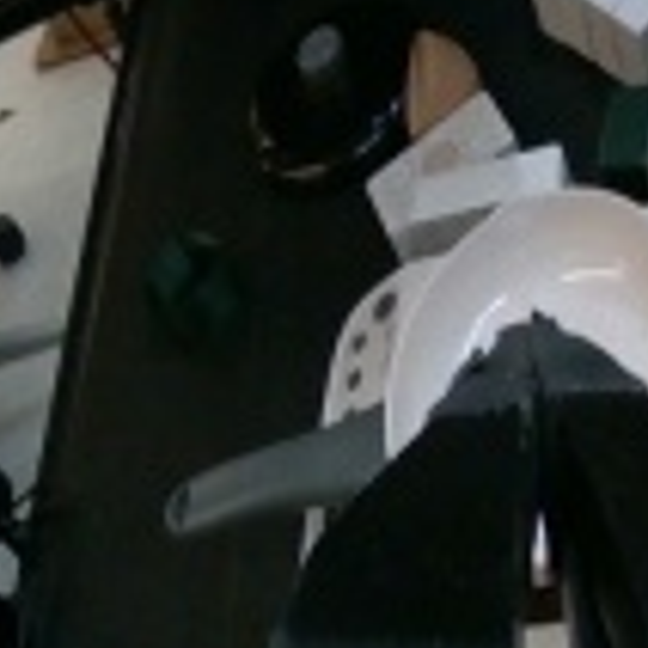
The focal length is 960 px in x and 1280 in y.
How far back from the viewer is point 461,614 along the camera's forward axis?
3.11 inches

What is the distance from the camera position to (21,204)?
184.6 cm

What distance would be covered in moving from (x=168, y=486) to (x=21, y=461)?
111.7 cm

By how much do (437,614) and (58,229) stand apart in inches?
68.81

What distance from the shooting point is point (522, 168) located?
411 mm

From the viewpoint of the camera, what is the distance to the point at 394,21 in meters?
0.53

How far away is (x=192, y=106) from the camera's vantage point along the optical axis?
62.2 centimetres

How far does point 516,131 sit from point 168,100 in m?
0.26

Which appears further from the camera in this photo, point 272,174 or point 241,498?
point 272,174

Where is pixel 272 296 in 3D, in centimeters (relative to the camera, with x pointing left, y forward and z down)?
(2.5, 50.1, -1.1)

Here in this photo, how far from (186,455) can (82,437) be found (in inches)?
2.69

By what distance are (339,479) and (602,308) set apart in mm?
105

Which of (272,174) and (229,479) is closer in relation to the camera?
(229,479)

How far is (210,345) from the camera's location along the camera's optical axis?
1.652 feet

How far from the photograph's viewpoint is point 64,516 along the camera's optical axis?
0.49 metres

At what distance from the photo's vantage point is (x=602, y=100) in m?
0.46

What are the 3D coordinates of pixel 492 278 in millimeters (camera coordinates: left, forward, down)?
(-63, 355, -13)

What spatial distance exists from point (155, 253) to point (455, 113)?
191 mm

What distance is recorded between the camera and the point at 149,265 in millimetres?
559

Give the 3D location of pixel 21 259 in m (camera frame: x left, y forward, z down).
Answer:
(0.509, 1.751, -0.086)
